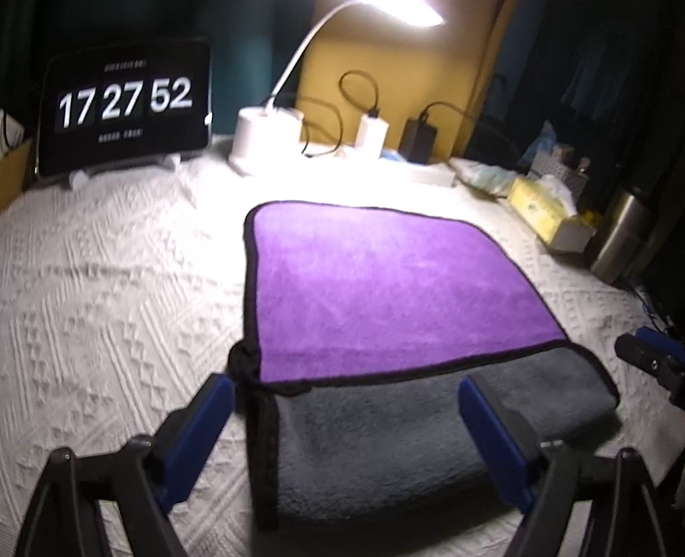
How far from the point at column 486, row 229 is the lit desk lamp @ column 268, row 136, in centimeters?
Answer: About 32.1 cm
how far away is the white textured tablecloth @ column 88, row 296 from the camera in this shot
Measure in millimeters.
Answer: About 180 mm
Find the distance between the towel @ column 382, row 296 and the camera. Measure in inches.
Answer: About 9.8 in
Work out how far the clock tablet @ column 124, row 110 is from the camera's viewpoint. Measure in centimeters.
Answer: About 29.6 cm
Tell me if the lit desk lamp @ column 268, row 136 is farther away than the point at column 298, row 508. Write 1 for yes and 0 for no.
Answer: 1
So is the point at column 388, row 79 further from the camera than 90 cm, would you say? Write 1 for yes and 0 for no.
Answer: 0
